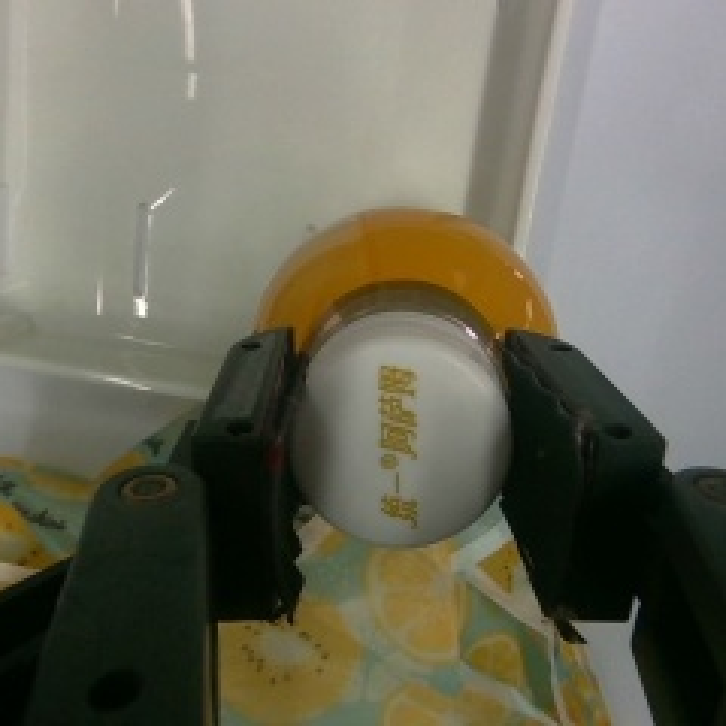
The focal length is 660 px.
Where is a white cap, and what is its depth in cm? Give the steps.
Location: (403, 431)
Edge pixels: (400, 313), (400, 546)
Apparent size = 546 − 313 = 233 px
Actual size ≈ 3.3 cm
Depth = focal length × actual size / apparent size = 660 × 3.3 / 233 = 9.3 cm
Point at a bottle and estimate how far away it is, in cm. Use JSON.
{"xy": [403, 291], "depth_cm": 11.0}
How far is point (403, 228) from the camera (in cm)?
12.5
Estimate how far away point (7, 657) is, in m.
0.066
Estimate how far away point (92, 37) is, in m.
0.231
